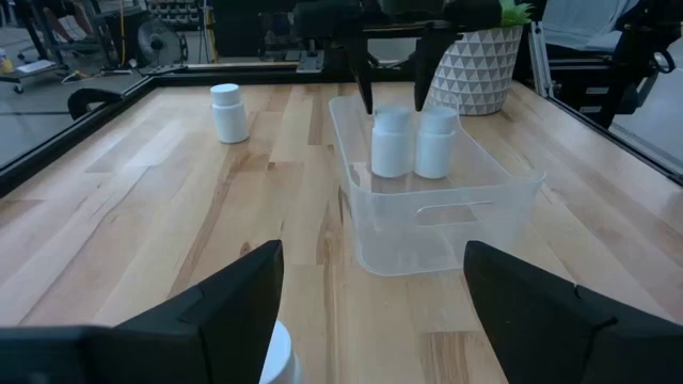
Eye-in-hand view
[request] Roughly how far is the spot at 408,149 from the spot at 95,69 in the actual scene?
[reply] Estimated: 4.203 m.
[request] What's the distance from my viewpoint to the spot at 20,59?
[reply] Looks like 3.379 m.
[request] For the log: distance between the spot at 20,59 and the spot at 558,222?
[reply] Roughly 4.762 m.
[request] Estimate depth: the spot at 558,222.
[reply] Estimated at 0.356 m.
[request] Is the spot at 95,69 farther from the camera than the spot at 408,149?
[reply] yes
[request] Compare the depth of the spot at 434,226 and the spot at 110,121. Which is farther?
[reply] The spot at 110,121, it's more distant.
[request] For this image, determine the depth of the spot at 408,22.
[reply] 0.303 m from the camera.
